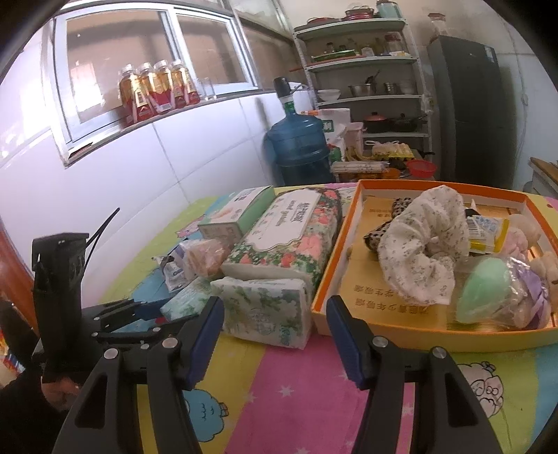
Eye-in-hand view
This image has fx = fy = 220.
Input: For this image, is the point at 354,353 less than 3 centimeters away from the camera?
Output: No
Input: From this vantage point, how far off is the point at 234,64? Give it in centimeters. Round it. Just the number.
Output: 84
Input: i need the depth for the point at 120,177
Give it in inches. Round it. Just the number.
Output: 15
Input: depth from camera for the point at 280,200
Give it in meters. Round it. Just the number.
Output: 0.25
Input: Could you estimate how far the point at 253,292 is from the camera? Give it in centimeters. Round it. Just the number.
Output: 15
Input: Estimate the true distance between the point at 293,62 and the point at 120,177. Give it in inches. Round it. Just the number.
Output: 83
